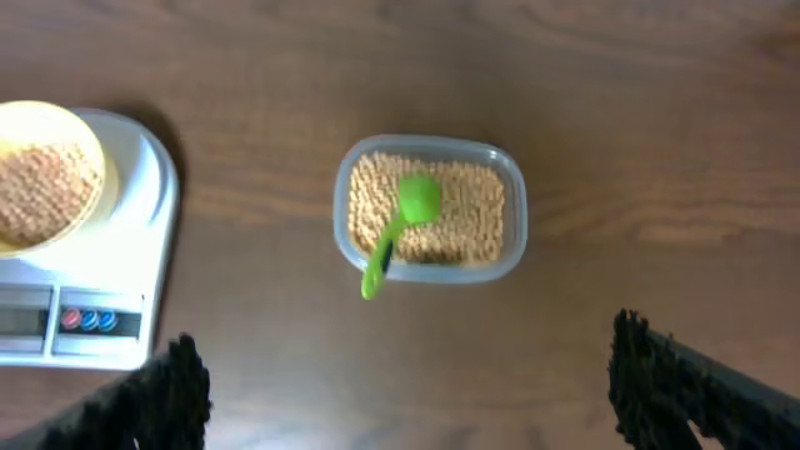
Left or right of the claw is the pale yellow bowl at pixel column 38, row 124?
The pale yellow bowl at pixel column 38, row 124 lies to the gripper's left.
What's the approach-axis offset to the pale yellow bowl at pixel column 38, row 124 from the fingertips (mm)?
The along-axis distance from the fingertips to the pale yellow bowl at pixel column 38, row 124 works out to 251 millimeters.
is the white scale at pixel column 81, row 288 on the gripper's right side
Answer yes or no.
No
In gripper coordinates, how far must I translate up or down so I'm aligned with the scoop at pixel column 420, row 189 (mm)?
The up/down move of the end effector in its own frame that lines it up with the scoop at pixel column 420, row 189 is 49 millimeters down.
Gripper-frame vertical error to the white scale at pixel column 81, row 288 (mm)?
The gripper's vertical error to the white scale at pixel column 81, row 288, expressed in its own frame, is 120 millimeters down.
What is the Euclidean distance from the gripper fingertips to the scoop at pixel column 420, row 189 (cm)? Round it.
The scoop at pixel column 420, row 189 lies roughly 27 centimeters from the fingertips.
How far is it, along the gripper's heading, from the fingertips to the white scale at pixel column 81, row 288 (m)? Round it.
The forward offset of the white scale at pixel column 81, row 288 from the gripper's fingertips along the approach axis is 0.21 meters.
